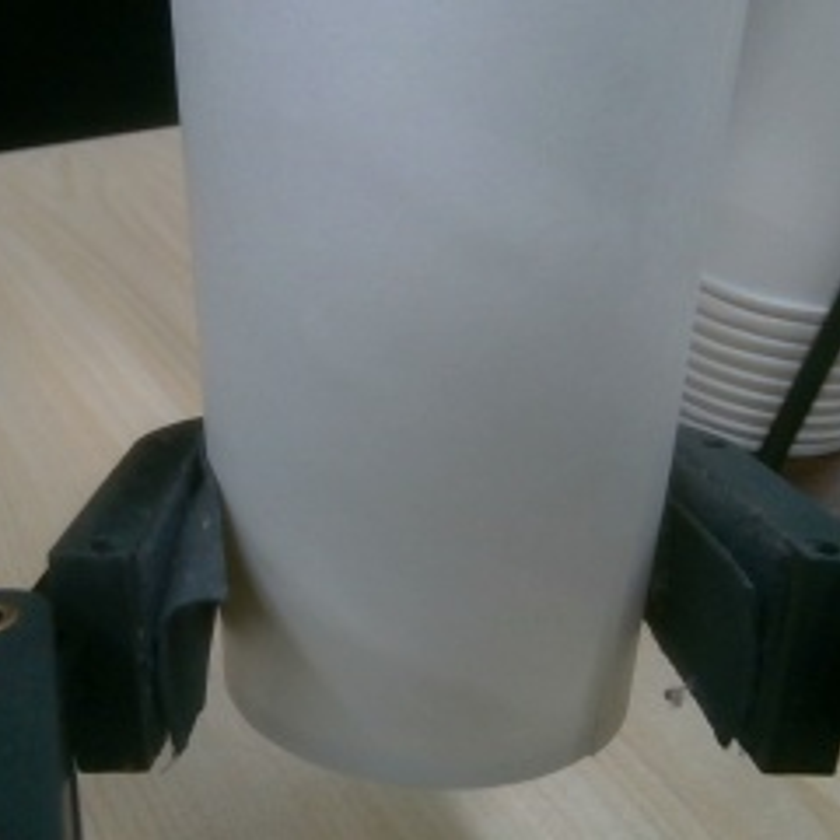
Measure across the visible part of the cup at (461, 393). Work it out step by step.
Physical size ~ 4.6 cm
Endpoints: (204, 393), (680, 393)
Apparent size = 680 - 204 = 476 px
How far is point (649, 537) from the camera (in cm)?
7.8
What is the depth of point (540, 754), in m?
0.078
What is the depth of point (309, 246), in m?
0.061
